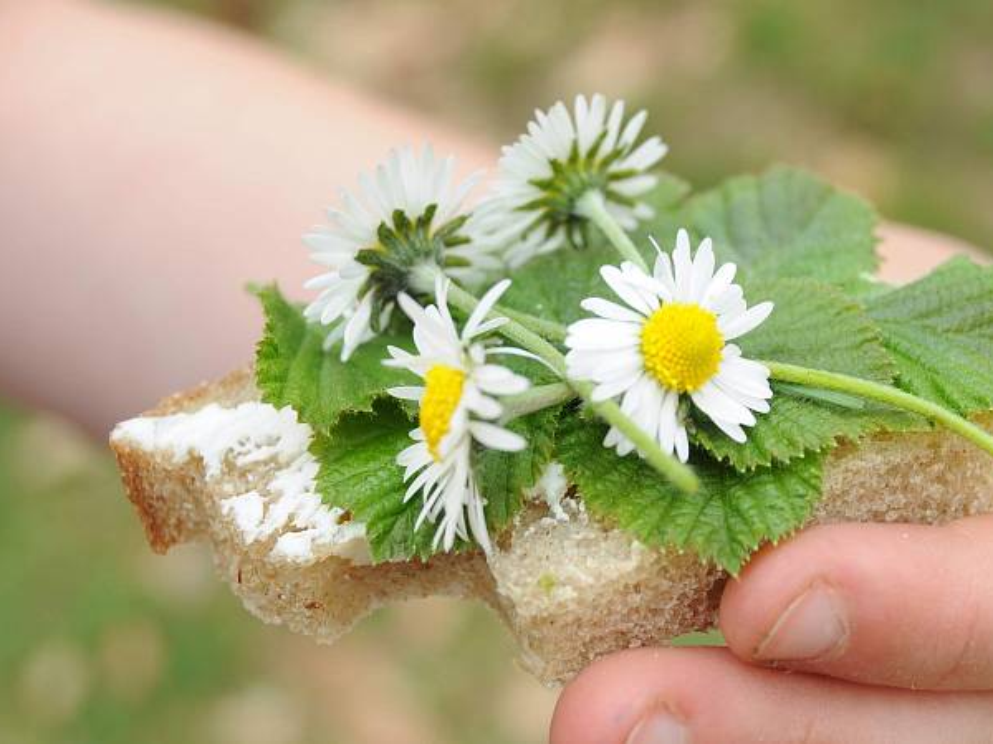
I need the length of the daisy flower near (452, 414). (in metres) -> 0.025 m
Checking: how far is the flower stem near (909, 405) from the daisy flower near (452, 414), in metres? -> 0.045 m
Estimate the distance between the camera and the yellow flower center near (439, 404). (in metres) -> 0.194 m
